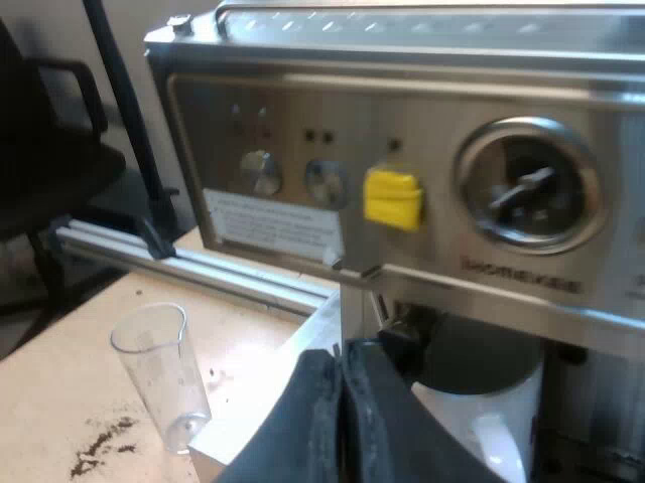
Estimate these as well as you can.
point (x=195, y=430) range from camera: 48 centimeters
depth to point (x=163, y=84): 24 centimeters
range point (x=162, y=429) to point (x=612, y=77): 41 centimeters
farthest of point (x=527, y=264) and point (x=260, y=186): point (x=260, y=186)
